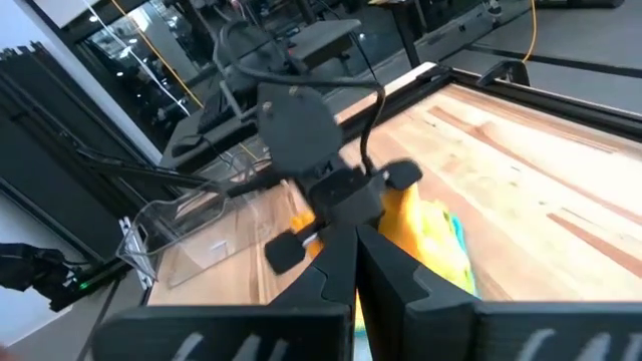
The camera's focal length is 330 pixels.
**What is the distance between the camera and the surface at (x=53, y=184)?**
It's 236.9 cm away.

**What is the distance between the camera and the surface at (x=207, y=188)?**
It's 71.0 cm away.

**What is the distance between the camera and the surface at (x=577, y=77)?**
It's 187.2 cm away.

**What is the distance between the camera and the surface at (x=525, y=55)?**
It's 233.7 cm away.

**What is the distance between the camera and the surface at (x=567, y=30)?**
It's 233.4 cm away.

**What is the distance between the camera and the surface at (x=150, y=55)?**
It's 327.4 cm away.

